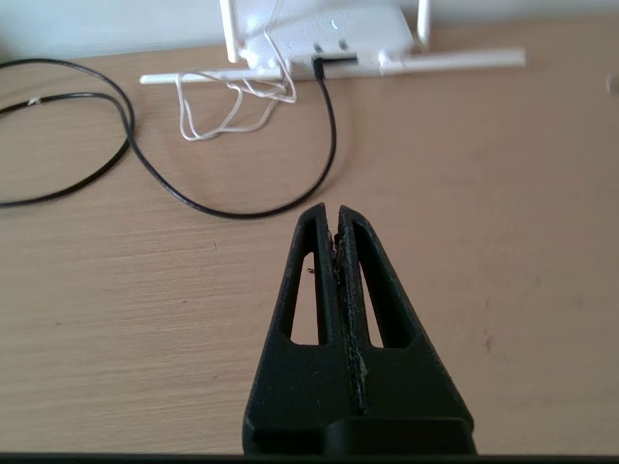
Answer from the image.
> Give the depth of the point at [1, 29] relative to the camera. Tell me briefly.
Estimated at 55.6 centimeters.
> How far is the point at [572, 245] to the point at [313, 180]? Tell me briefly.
Close to 23.1 centimeters.
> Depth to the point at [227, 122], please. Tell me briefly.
46.4 centimeters, roughly.
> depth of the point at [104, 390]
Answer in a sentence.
I'd estimate 28.5 centimeters.
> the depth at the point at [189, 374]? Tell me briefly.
Somewhere near 29.2 centimeters.
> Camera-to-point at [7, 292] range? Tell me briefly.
Depth: 33.3 centimeters.
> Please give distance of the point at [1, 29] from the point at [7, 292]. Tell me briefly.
Around 43.0 centimeters.
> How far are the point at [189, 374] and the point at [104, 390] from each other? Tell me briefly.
5.9 centimeters
